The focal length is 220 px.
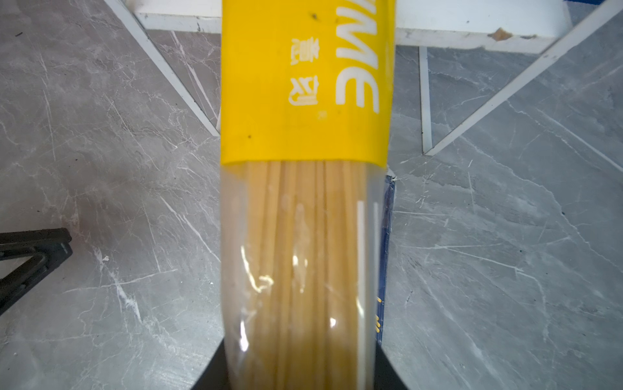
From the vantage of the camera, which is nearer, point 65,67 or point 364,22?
point 364,22

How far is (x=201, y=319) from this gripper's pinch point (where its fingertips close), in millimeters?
213

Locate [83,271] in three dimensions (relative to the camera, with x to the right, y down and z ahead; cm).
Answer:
(-26.9, 9.5, 26.6)

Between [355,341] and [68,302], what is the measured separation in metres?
0.366

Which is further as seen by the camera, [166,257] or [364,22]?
[166,257]

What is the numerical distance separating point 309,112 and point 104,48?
46.5cm

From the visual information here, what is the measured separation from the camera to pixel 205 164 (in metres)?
0.295

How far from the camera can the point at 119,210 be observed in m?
0.283

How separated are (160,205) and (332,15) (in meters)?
0.295

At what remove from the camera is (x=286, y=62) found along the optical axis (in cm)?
7.1

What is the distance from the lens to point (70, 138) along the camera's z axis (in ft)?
1.019

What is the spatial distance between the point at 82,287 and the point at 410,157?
1.423 ft

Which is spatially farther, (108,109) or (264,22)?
(108,109)

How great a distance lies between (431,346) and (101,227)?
0.414 metres

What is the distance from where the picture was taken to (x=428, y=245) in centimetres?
26.2

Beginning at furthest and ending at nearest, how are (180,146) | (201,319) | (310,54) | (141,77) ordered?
(141,77), (180,146), (201,319), (310,54)

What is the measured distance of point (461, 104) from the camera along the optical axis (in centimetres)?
30.7

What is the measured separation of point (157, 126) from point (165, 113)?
2.1 cm

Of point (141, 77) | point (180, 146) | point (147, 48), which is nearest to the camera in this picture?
point (147, 48)

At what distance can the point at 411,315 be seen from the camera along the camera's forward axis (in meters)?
0.244

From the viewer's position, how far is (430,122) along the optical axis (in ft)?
0.984

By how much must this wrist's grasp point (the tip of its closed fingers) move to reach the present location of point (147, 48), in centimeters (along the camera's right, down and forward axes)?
(-12.0, -15.1, 7.4)

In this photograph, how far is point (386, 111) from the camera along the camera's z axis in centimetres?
7.1

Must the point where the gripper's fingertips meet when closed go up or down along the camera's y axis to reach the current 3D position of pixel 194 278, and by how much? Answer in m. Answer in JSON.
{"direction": "down", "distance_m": 0.049}

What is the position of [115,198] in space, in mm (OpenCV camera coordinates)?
(-247, 12, 287)

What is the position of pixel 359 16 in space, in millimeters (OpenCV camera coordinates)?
(19, -55, 74)

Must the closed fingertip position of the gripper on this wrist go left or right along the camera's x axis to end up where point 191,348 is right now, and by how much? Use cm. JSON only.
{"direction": "left", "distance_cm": 12.3}
